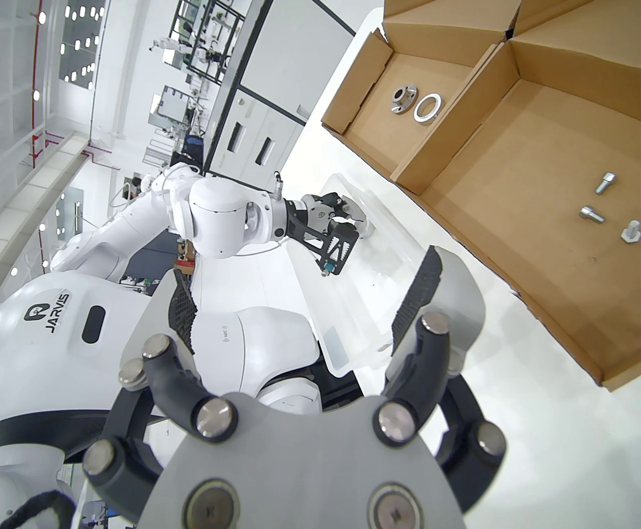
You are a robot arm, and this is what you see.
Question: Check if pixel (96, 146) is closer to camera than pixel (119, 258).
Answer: No.

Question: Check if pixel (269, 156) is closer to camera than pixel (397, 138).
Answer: No.

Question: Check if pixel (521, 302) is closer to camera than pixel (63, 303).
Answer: Yes.

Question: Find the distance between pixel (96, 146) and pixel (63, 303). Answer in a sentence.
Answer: In the real scene, pixel (96, 146) and pixel (63, 303) are separated by 704.9 centimetres, point to point.

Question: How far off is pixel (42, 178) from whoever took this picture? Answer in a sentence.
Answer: In this image, the depth of pixel (42, 178) is roughly 470.0 centimetres.

